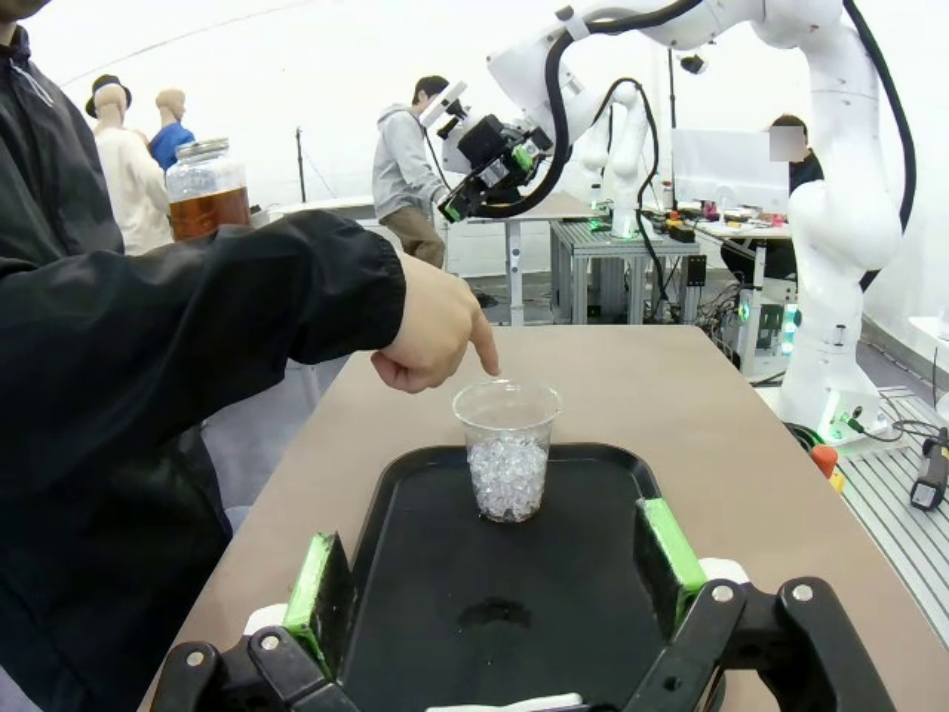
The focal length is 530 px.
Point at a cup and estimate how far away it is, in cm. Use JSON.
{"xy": [507, 450], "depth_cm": 42.0}
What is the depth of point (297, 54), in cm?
335.4
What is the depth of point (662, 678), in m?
0.077
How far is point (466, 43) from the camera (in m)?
3.369
